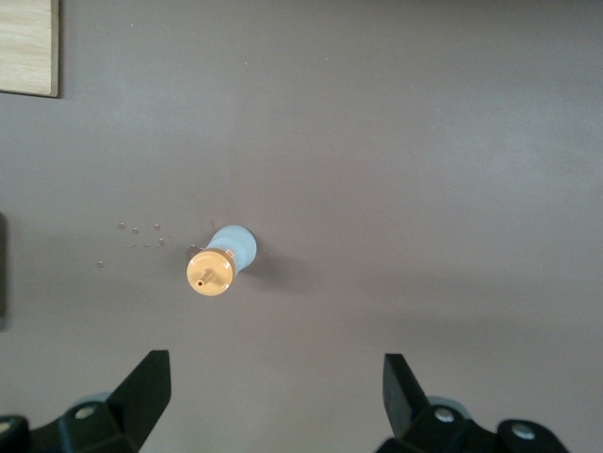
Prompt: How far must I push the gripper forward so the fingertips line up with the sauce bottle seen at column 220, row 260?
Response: The sauce bottle seen at column 220, row 260: 9.8 inches.

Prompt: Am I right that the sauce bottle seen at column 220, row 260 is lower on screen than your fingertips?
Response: No.

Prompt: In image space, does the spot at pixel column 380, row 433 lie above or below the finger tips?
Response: In the picture, the spot at pixel column 380, row 433 is below the finger tips.

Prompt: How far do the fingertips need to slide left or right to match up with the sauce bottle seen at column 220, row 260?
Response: That's 3.2 inches to the left.

